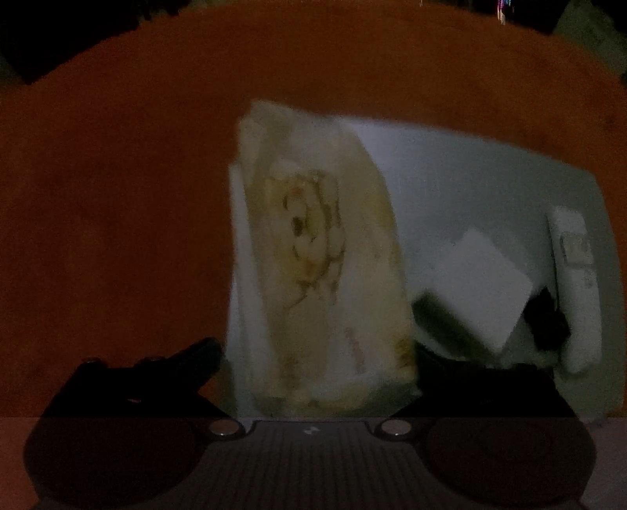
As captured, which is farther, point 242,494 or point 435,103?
point 435,103

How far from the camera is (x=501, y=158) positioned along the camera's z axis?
8.95 inches

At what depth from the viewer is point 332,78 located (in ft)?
0.994

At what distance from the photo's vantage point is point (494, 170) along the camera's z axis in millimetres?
223

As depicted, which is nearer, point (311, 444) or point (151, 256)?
point (311, 444)

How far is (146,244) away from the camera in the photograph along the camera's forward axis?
0.872ft

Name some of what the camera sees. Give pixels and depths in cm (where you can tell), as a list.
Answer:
- orange cloth [117,196]: 28.3 cm
- cream packet [321,255]
- white card [490,282]
- white remote [576,274]
- white tray [470,176]: 22.2 cm

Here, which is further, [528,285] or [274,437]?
[528,285]

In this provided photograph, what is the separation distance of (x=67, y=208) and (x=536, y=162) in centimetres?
55.8

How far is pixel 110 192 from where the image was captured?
286 mm

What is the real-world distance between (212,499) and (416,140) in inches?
10.93

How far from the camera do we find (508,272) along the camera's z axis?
0.449 ft

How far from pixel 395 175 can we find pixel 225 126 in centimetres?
20.1

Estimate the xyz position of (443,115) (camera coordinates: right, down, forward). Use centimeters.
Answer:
(14.6, -19.0, 27.5)

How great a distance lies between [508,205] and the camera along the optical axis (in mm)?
214

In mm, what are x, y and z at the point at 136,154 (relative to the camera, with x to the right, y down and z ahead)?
(-218, -161, 297)

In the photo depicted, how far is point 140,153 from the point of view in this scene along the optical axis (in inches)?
11.68

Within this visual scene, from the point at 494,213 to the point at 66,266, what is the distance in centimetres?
45.2
